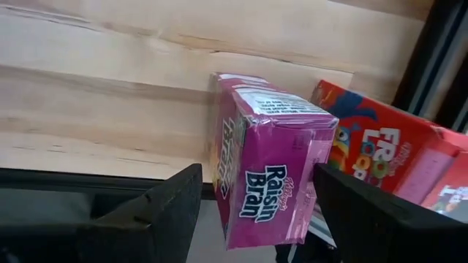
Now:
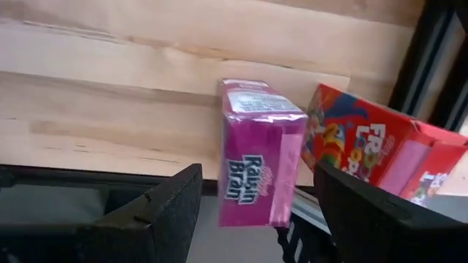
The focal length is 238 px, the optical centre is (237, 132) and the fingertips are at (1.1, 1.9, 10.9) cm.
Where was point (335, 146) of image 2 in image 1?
[338, 150]
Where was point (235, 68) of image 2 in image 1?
[228, 61]
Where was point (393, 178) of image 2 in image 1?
[408, 192]
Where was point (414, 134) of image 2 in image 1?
[437, 143]
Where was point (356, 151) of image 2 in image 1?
[363, 158]
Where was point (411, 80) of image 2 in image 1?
[419, 79]
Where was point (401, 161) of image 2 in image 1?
[418, 173]
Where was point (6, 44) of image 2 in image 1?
out of view
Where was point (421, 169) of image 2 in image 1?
[441, 182]
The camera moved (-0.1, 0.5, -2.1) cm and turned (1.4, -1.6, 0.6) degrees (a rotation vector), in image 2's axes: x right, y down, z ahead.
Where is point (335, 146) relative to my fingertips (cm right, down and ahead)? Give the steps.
In image 1: (338, 150)
Lens distortion: small
Corrected for the turn = (338, 150) rotated by (-1.4, 1.6, -0.6) degrees = (346, 155)
Disparity in x = 346 − 335 = 11 px
Pixels from centre = 346 − 237 = 109 px
Depth = (focal length × move right − pixels from centre × move ahead) / disparity = (238 × (-0.1) − 109 × (-2.1)) / 11 = (-23.8 − (-228.9)) / 11 = 205.1 / 11 = 18.6 cm
Right of the camera = (x − centre x) × depth / focal length = (335 − 237) × 18.6 / 238 = 7.7 cm
Down from the camera = (y − centre y) × depth / focal length = (146 − 132) × 18.6 / 238 = 1.1 cm
Offset = (right, down, depth) − fingertips = (7.7, 1.1, 18.6) − (1.1, 1.9, 10.9) = (6.6, -0.8, 7.7) cm
Between the fingers? no
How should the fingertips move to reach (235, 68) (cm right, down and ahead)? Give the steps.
In image 1: (228, 61)
Lens distortion: small
Corrected for the turn = (228, 61) rotated by (-1.4, 1.6, -0.6) degrees = (234, 67)
Disparity in x = 234 − 235 = -1 px, too small to triangulate
Estimated depth ≈ 22.1 cm
Right of the camera = (x − centre x) × depth / focal length = (235 − 237) × 22.1 / 238 = -0.2 cm
Down from the camera = (y − centre y) × depth / focal length = (68 − 132) × 22.1 / 238 = -5.9 cm
Offset = (right, down, depth) − fingertips = (-0.2, -5.9, 22.1) − (1.1, 1.9, 10.9) = (-1.3, -7.8, 11.2) cm
Between the fingers? no
